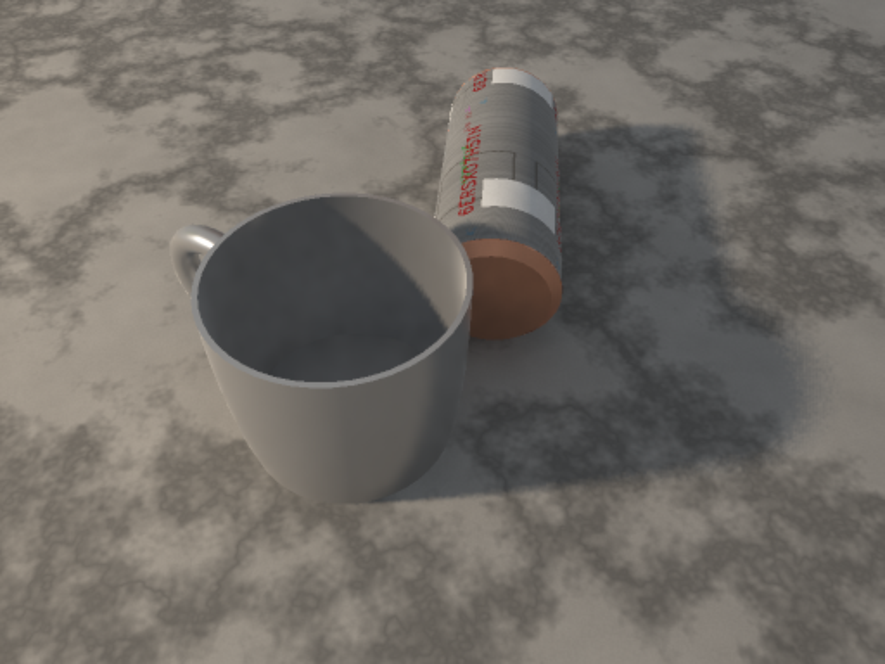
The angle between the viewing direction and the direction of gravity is 42°.
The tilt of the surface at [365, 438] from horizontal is 88°.
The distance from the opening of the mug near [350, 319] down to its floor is 66 mm.
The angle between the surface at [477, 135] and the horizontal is 25°.
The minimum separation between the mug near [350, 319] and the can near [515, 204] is 6 mm.
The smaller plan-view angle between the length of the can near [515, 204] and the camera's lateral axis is 85°.
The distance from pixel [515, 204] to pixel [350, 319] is 79 mm.
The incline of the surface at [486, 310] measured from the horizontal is 90°.
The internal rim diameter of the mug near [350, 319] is 81 mm.
